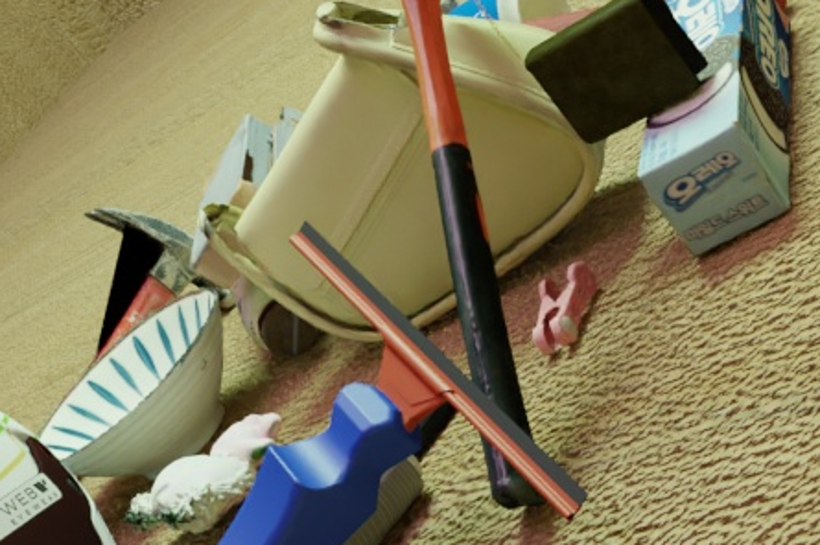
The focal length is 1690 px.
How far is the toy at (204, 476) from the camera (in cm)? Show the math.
Endpoints: (155, 526), (277, 413)
Real size ≈ 10.2 cm
Apparent size = sqrt((277 - 155)^2 + (526 - 413)^2) = 166 px
Distance from the camera = focal length * real size / apparent size = 1690 * 10.2 / 166 = 103.8 cm
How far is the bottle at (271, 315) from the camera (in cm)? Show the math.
Endpoints: (232, 286), (316, 346)
Real size ≈ 7.3 cm
Apparent size = sqrt((316 - 232)^2 + (346 - 286)^2) = 103 px
Distance from the camera = focal length * real size / apparent size = 1690 * 7.3 / 103 = 119.8 cm
